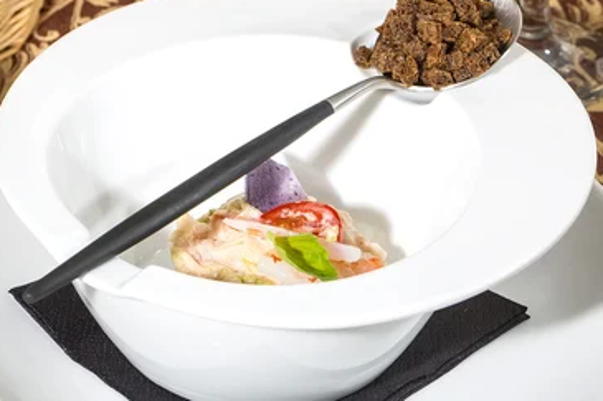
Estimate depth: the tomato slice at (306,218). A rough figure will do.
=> I'd say 31 inches.
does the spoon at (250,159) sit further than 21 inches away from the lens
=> yep
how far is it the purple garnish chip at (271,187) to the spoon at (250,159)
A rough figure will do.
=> Roughly 2 inches in a straight line.
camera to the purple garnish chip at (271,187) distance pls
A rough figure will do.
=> Looks like 32 inches.
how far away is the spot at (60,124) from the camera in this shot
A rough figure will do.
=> Close to 31 inches.
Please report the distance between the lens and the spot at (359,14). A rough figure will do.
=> Close to 34 inches.
